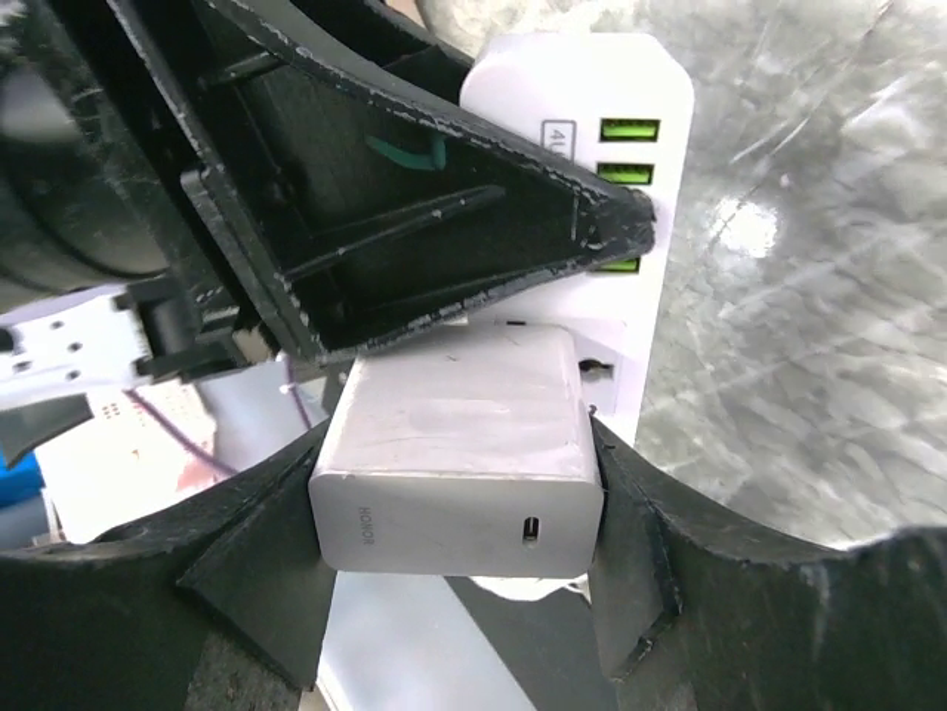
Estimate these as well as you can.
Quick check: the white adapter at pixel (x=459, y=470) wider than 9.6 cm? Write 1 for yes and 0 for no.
0
